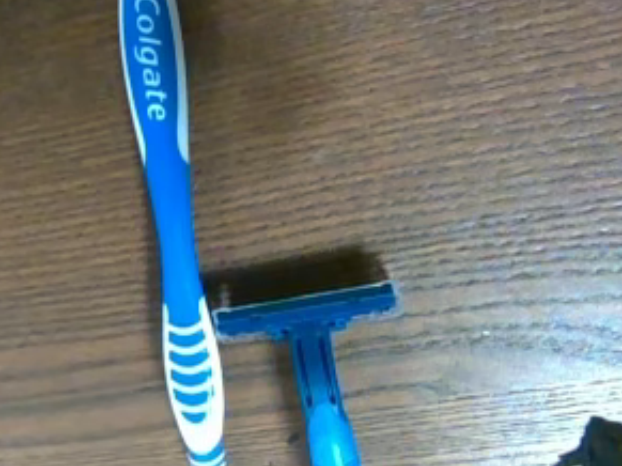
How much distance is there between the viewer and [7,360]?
0.171 m

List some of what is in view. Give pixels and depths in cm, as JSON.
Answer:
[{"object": "blue razor", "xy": [317, 373], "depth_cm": 15.7}, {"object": "blue toothbrush", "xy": [180, 306], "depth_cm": 15.6}]

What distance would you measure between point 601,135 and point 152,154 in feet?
0.315

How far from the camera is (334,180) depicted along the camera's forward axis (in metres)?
0.160

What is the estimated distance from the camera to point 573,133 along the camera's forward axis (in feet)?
0.521

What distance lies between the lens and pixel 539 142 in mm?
159

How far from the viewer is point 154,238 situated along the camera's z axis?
0.164 m

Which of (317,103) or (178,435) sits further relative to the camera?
(178,435)

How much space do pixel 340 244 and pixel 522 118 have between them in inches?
1.86

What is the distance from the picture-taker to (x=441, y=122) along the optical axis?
0.517 feet

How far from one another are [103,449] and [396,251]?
0.092 metres

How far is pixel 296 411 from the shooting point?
17.6 centimetres

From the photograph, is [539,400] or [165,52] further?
[539,400]

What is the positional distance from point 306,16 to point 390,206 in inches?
1.82

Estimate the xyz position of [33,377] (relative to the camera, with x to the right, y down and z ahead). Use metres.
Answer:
(-0.072, 0.038, 0.172)

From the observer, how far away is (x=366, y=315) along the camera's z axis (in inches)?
6.22

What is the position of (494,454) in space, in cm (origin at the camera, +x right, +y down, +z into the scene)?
(4.3, 5.3, 17.8)
